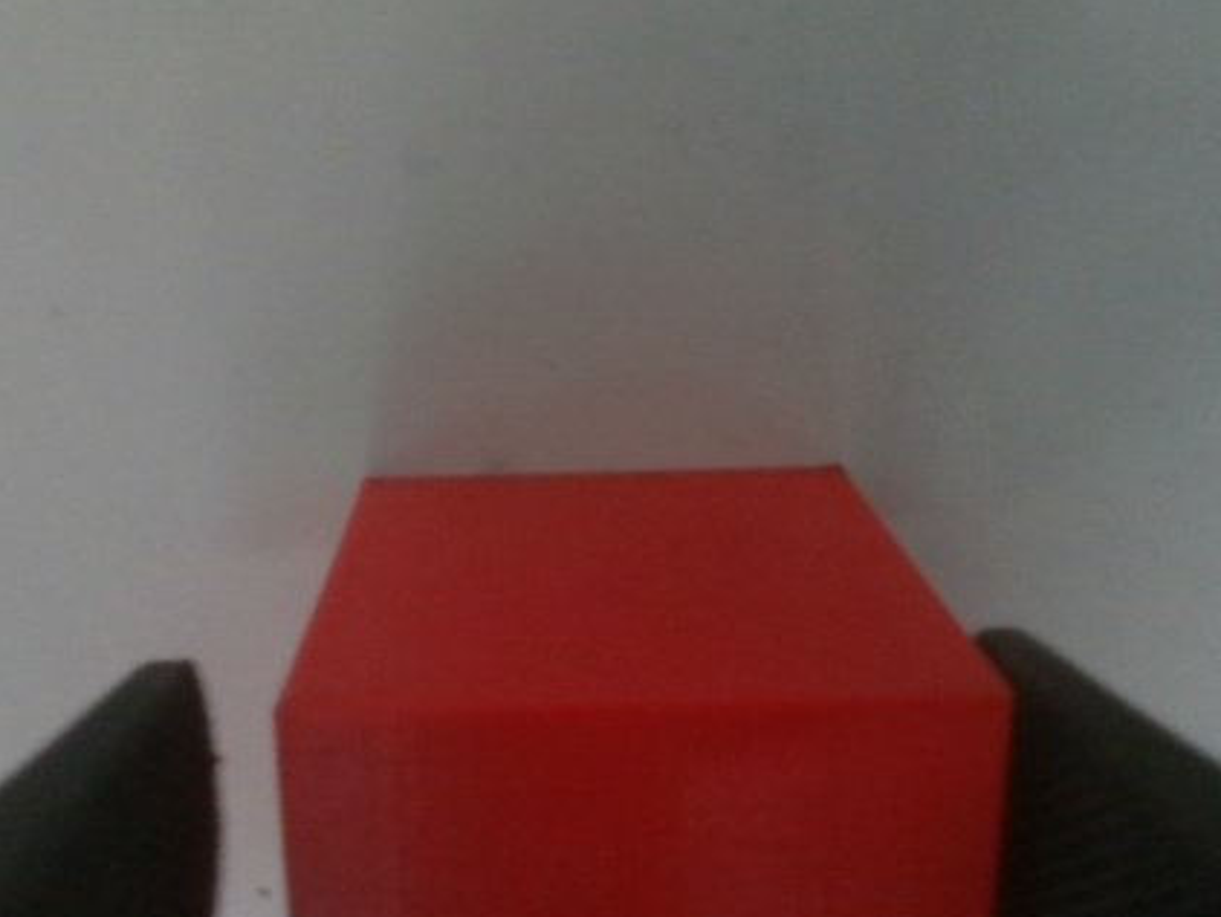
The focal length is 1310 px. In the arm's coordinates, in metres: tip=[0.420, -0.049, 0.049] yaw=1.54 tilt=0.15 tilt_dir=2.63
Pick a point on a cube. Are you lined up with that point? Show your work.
Cube: at (637, 692)
Where the gripper would land: (592, 758)
Gap right in the picture ≈ 0.001 m
Gap up in the picture ≈ 0.017 m
Picture right, in the arm's axes = (cos(yaw), sin(yaw)) = (cos(1.54), sin(1.54)) = (0.031, 1.000)
Picture up, in the arm's axes = (-sin(yaw), cos(yaw)) = (-1.000, 0.031)
Move = gap right * picture right + gap up * picture up = 0.001 * (0.031, 1.000) + 0.017 * (-1.000, 0.031) = (-0.017, 0.002) m
Target = tip + move = (0.420, -0.049) + (-0.017, 0.002) = (0.403, -0.047) m
Length of the move = sqrt((-0.017)^2 + 0.002^2) = 0.017 m
Lined up (within 0.02 m)? 0.017 < 0.02, so yes
